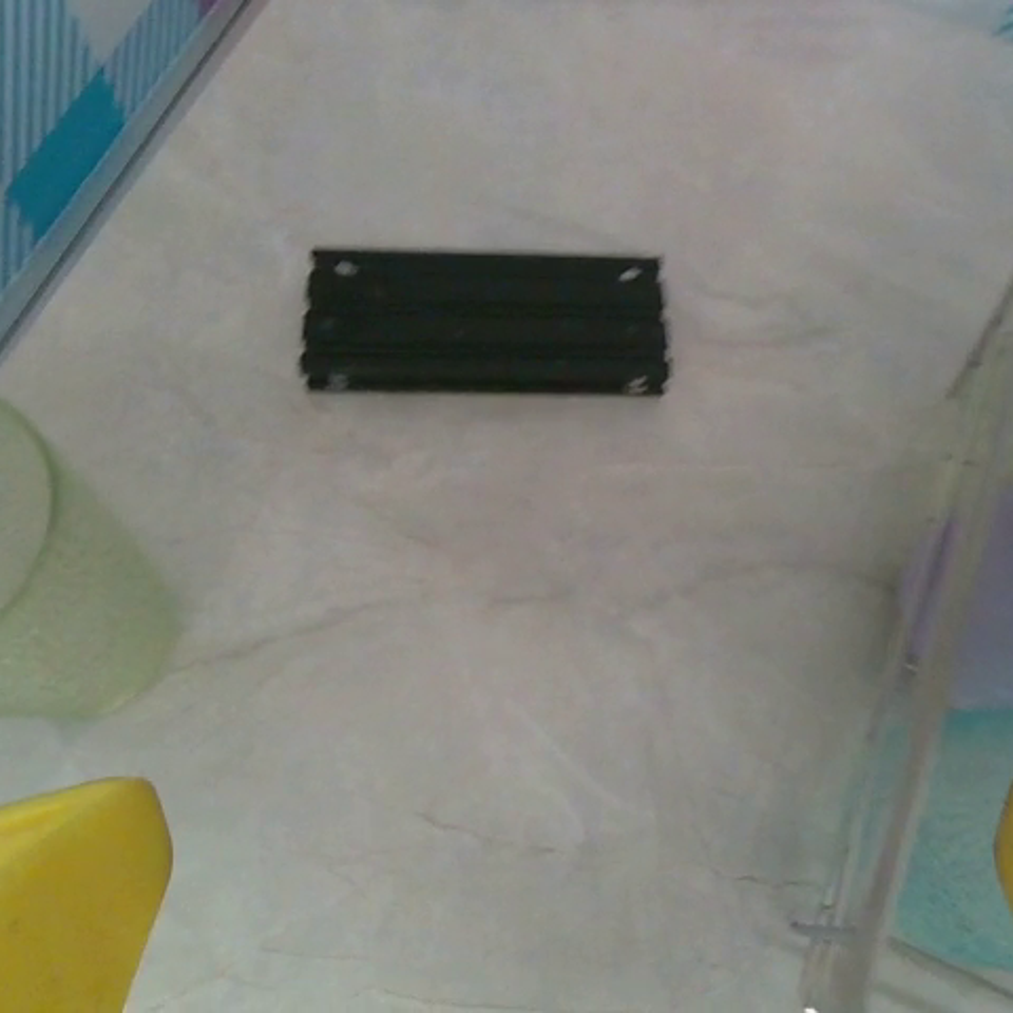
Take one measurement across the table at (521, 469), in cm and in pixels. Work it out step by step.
Physical span ≈ 37.7 cm
Edge pixels: (96, 240), (878, 661)
Span in pixels = √((878 − 96)² + (661 − 240)²) = 888 px
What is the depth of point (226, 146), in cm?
38.9
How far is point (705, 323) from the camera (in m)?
0.374
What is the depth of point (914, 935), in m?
0.250
